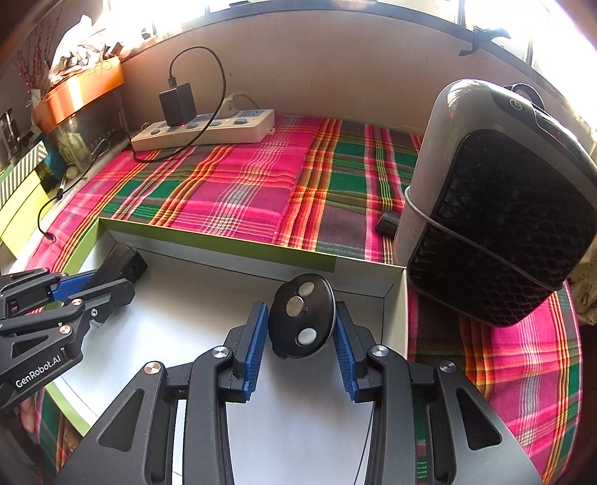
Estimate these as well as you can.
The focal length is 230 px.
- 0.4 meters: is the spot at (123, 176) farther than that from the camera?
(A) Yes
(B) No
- (B)
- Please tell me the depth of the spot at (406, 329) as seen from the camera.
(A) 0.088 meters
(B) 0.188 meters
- (A)
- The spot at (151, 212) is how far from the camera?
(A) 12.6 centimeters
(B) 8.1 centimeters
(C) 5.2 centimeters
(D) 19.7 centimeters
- (D)
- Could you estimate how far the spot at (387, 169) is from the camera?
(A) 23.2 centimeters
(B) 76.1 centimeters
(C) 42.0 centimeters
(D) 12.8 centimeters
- (A)
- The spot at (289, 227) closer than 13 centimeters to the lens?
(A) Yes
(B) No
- (B)
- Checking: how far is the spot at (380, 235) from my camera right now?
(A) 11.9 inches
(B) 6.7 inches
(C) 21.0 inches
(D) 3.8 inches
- (B)
